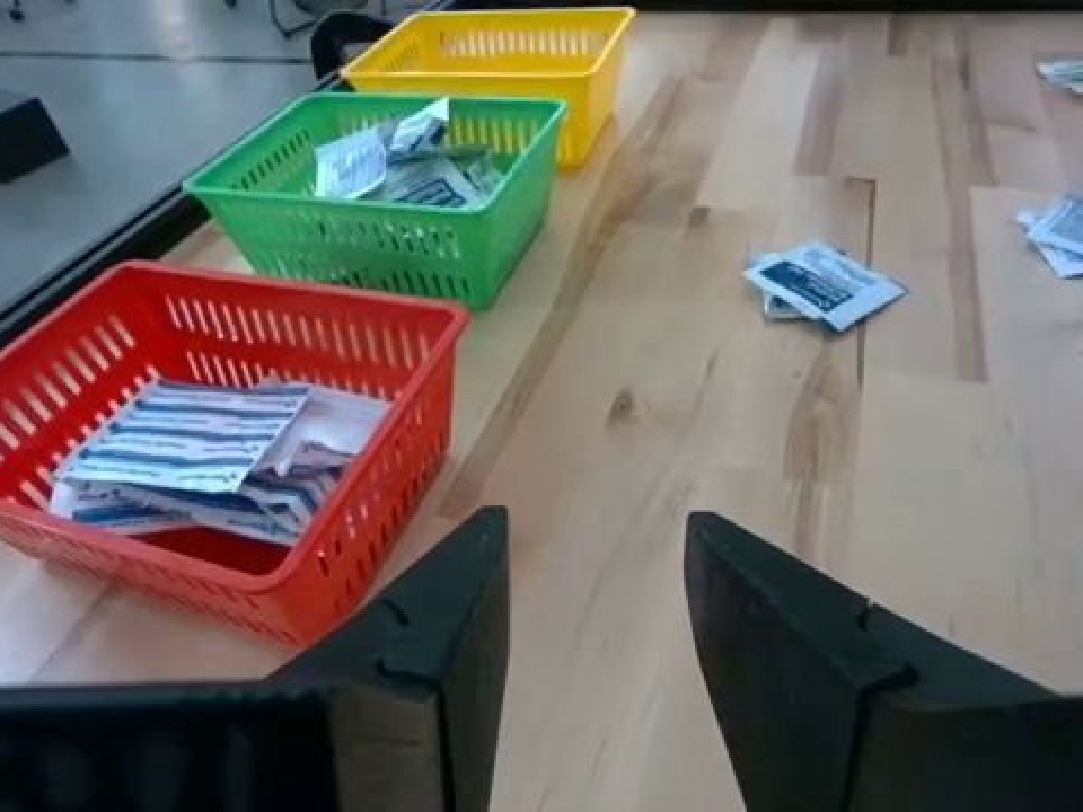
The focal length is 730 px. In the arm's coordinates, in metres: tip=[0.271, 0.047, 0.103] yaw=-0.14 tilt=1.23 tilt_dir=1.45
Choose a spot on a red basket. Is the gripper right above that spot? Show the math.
Red basket: pixel (192, 325)
Going straight down, the gripper lands: below the picture
Gap right in the picture ≈ -0.149 m
Gap up in the picture ≈ 0.169 m
Picture right, in the arm's axes = (cos(yaw), sin(yaw)) = (cos(-0.14), sin(-0.14)) = (0.990, -0.140)
Picture up, in the arm's axes = (-sin(yaw), cos(yaw)) = (0.140, 0.990)
Move = gap right × picture right + gap up × picture up = -0.149 × (0.990, -0.140) + 0.169 × (0.140, 0.990) = (-0.124, 0.188) m
New position = tip + move = (0.271, 0.047) + (-0.124, 0.188) = (0.147, 0.235) m
Length of the move = √((-0.124)² + 0.188²) = 0.225 m
Lined up (within 0.02 m)? 0.225 ≥ 0.02, so no
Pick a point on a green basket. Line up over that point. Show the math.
Green basket: pixel (432, 251)
Going straight down, the gripper lands: below the picture
Gap right in the picture ≈ -0.059 m
Gap up in the picture ≈ 0.209 m
Picture right, in the arm's axes = (cos(yaw), sin(yaw)) = (cos(-0.14), sin(-0.14)) = (0.990, -0.140)
Picture up, in the arm's axes = (-sin(yaw), cos(yaw)) = (0.140, 0.990)
Move = gap right × picture right + gap up × picture up = -0.059 × (0.990, -0.140) + 0.209 × (0.140, 0.990) = (-0.029, 0.215) m
New position = tip + move = (0.271, 0.047) + (-0.029, 0.215) = (0.242, 0.262) m
Length of the move = √((-0.029)² + 0.215²) = 0.217 m
Lined up to begin with (within 0.02 m)? 0.217 ≥ 0.02, so no
